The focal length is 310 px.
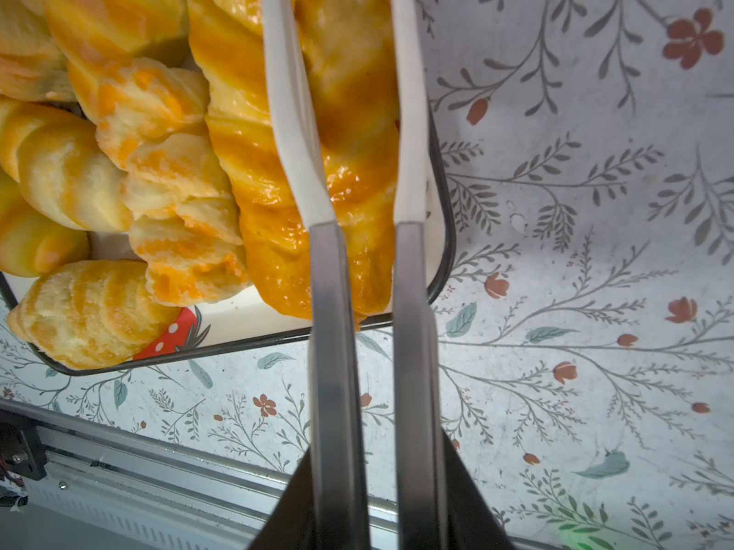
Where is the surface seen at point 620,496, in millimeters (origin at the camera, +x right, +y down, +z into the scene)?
(142, 116, 167)

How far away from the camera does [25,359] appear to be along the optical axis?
31.1 cm

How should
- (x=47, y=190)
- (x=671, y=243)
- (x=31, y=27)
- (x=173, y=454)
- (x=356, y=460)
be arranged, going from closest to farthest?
(x=356, y=460)
(x=671, y=243)
(x=31, y=27)
(x=47, y=190)
(x=173, y=454)

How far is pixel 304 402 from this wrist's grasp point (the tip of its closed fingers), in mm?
137

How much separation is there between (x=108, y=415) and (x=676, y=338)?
42.3cm

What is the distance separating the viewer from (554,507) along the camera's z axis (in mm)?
182

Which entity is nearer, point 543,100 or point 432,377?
point 432,377

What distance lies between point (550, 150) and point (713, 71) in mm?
59

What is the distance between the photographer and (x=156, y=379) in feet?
0.85

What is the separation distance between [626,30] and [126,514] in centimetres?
51.6

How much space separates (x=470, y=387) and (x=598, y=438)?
71 millimetres

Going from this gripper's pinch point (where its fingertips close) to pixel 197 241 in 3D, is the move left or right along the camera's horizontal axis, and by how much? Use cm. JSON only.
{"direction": "left", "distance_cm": 8.5}

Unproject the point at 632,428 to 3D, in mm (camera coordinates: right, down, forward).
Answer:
(139, 75, 155)

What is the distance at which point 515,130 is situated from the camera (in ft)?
0.44

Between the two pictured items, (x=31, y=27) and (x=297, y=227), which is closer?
(x=297, y=227)

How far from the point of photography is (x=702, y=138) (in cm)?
11.6

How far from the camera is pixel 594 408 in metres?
0.16

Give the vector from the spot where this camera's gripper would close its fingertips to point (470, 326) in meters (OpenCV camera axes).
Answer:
(0.053, -0.022, 0.071)

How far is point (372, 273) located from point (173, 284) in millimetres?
108

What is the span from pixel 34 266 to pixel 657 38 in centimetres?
35.8

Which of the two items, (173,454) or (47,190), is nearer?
(47,190)

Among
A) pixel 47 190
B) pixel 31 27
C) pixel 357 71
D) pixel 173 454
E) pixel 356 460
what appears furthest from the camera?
pixel 173 454

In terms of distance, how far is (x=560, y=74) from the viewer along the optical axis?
4.90 inches

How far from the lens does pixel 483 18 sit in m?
0.13

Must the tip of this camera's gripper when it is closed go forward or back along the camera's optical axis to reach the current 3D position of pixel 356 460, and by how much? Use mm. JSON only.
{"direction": "back", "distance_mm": 32}

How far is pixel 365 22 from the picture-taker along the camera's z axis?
0.10 metres

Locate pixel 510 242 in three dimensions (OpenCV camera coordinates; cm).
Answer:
(7.2, -1.5, 14.9)
